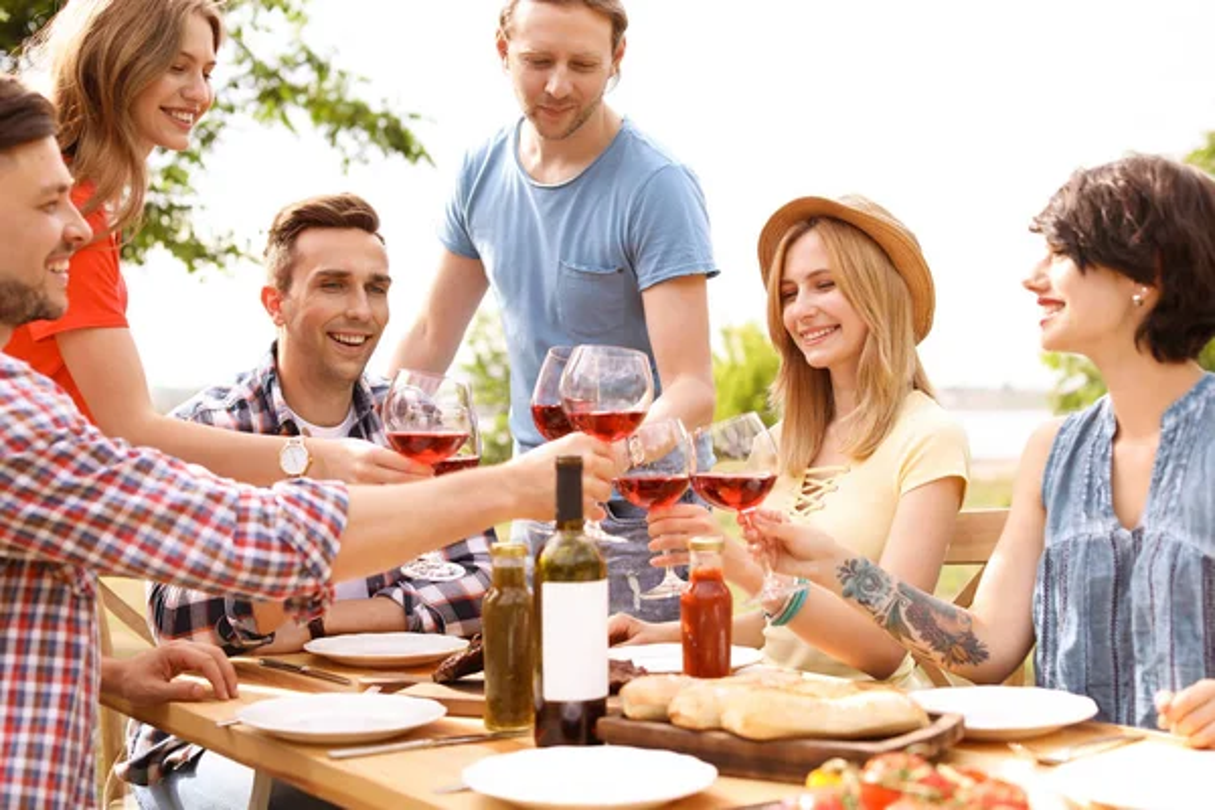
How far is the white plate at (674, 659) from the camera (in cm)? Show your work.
Endpoints: (609, 657), (764, 657)
Actual size ~ 27.9 cm
Apparent size = 764 - 609 = 155 px
Focal length ~ 1460 px
Distance from the camera = focal length * actual size / apparent size = 1460 * 27.9 / 155 = 262.8 cm
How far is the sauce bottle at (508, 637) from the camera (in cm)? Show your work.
Endpoints: (508, 542), (508, 732)
Actual size ~ 28.5 cm
Apparent size = 732 - 542 = 190 px
Distance from the camera = focal length * actual size / apparent size = 1460 * 28.5 / 190 = 219.0 cm
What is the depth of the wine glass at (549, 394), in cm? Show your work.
Endpoints: (551, 347), (551, 440)
Actual size ~ 16.8 cm
Apparent size = 440 - 347 = 93 px
Distance from the camera = focal length * actual size / apparent size = 1460 * 16.8 / 93 = 263.7 cm
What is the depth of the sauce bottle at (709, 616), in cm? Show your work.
Endpoints: (706, 537), (706, 679)
Actual size ~ 22.6 cm
Apparent size = 679 - 537 = 142 px
Distance from the camera = focal length * actual size / apparent size = 1460 * 22.6 / 142 = 232.4 cm
